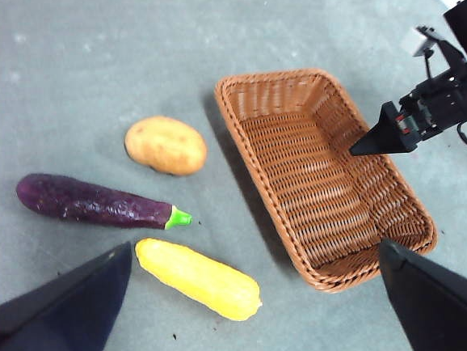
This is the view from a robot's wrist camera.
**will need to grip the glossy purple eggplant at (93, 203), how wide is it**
Roughly 3.7 centimeters.

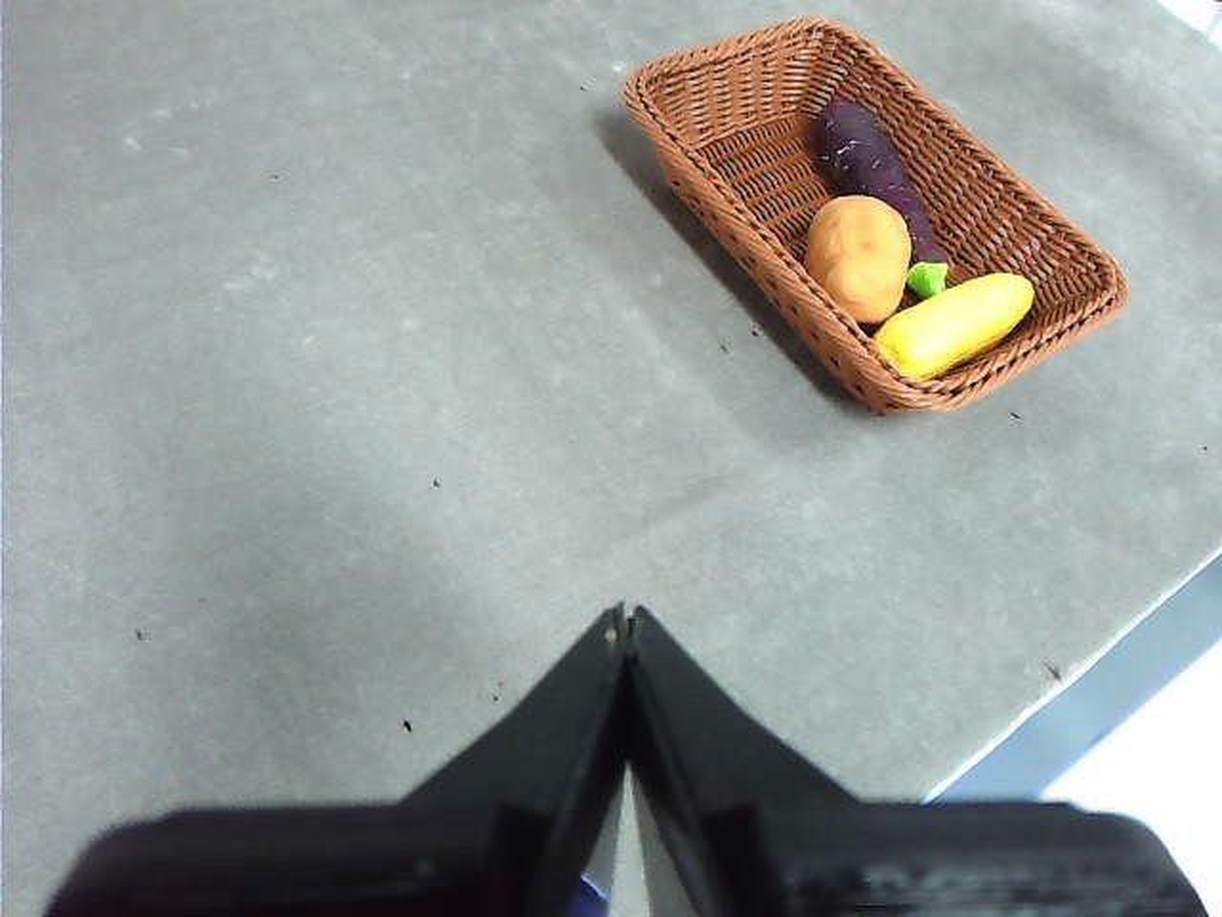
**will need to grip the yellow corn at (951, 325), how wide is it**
Roughly 4.1 centimeters.

